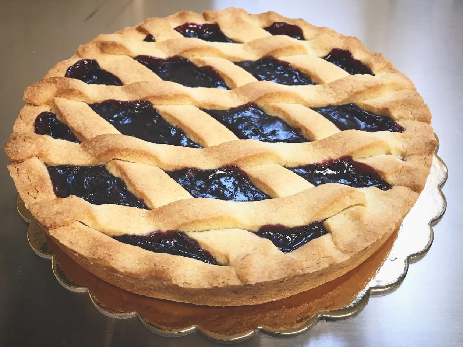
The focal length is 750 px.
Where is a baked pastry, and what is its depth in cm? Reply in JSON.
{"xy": [222, 157], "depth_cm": 45.9}
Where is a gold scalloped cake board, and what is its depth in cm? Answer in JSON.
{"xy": [273, 312], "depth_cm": 43.0}
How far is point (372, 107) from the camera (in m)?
0.505
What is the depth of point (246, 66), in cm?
54.5
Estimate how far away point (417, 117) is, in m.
0.501
